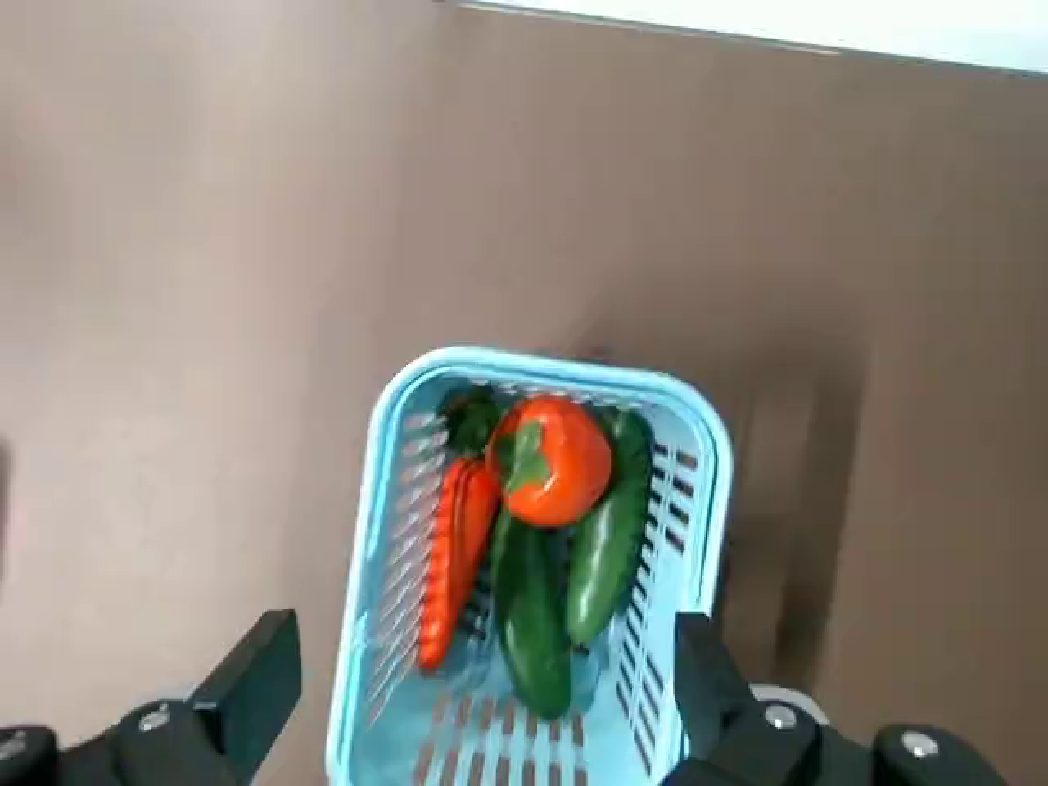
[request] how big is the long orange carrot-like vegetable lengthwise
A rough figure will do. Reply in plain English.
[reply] The estimated length of the long orange carrot-like vegetable is 17 cm.
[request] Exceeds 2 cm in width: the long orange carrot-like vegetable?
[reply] yes
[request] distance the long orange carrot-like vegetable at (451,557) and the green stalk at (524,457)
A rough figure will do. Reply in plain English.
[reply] The distance from the long orange carrot-like vegetable to the green stalk is 10 cm.
